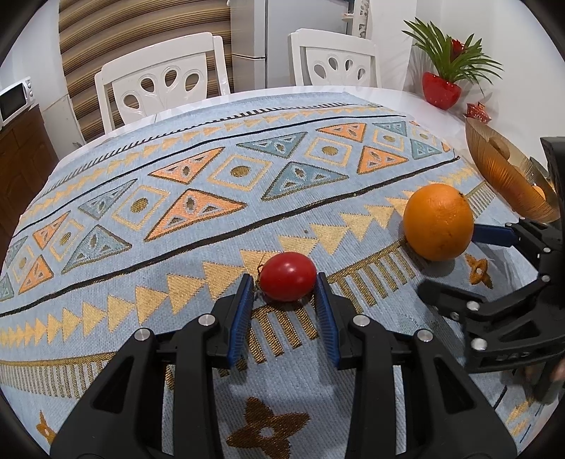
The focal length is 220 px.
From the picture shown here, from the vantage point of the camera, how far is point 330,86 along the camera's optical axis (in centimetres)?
49.0

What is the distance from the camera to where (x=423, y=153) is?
245mm

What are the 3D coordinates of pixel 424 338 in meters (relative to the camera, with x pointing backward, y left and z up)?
(-0.060, -0.052, -0.041)

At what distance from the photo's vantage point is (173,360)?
0.061 meters

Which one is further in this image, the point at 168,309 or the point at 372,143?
the point at 372,143

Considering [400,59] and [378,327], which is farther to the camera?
[400,59]

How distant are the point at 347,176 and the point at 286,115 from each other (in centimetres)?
14.2

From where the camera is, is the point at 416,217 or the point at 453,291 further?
the point at 416,217

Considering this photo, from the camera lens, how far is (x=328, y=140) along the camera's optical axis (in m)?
0.239

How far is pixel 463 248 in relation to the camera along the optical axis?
0.372ft

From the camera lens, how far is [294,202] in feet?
0.571

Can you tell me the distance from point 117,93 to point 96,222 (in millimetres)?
485

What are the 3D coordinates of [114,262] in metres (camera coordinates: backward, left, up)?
(-0.130, 0.130, -0.028)

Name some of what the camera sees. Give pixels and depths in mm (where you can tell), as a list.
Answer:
- patterned blue cloth (197, 198): 173 mm
- amber bowl (501, 177)
- white table (399, 97): 507 mm
- red plant pot (441, 94): 489 mm

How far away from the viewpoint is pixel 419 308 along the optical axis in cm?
11.7

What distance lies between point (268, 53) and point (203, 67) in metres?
0.572

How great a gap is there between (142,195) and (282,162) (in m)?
0.140

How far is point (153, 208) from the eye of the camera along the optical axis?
0.166 m
